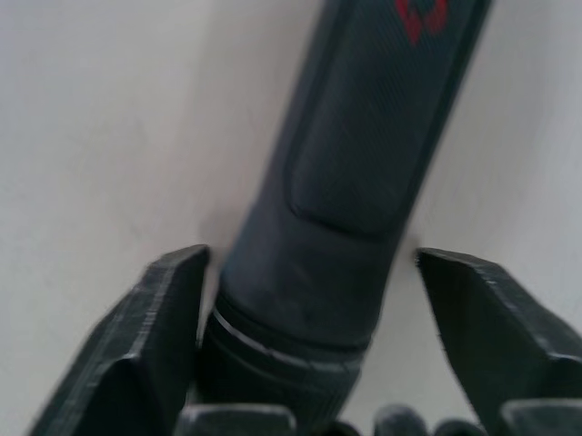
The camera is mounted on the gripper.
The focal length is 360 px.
In camera coordinates, the screwdriver at (355, 182) has a depth of 2.9 inches.
The estimated depth of the spot at pixel (125, 104) from the camera is 3.7 inches.
The difference in camera distance, the spot at pixel (483, 168) minus the spot at pixel (311, 348), is 0.8 inches.
A string stretched from the screwdriver at (355, 182) to the spot at pixel (125, 104) would measure 2.5 inches.
